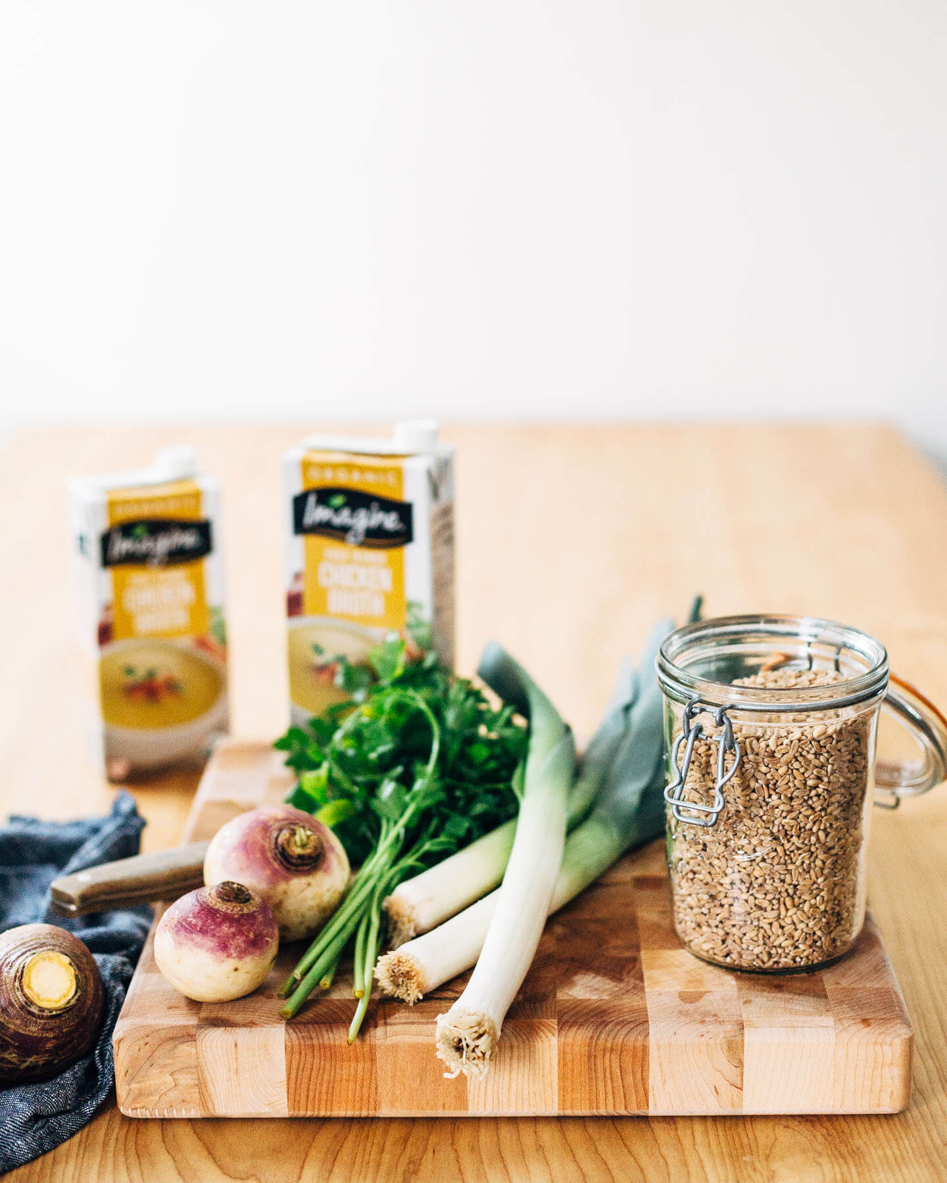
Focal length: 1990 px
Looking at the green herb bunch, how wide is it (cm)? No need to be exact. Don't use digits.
Thirteen centimetres
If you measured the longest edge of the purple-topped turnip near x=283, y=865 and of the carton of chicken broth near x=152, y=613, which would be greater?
The carton of chicken broth
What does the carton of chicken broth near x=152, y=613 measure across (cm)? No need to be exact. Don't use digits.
Nine centimetres
